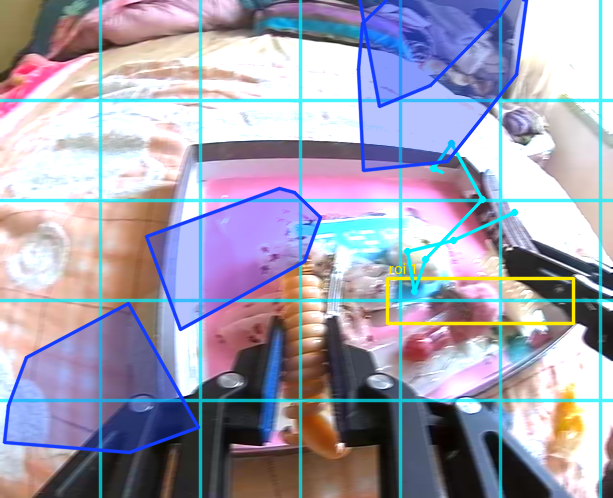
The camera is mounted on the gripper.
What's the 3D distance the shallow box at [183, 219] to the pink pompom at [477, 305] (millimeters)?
202 mm.
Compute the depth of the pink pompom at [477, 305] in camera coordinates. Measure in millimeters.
160 mm.
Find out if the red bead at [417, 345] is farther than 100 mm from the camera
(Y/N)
Y.
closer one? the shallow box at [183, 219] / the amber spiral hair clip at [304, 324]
The amber spiral hair clip.
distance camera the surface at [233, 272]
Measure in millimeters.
190 mm.
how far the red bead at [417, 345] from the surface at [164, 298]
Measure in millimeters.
137 mm.
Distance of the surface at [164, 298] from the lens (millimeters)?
132 mm.
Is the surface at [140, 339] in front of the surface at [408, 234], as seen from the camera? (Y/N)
Y.
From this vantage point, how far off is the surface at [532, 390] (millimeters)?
157 mm.
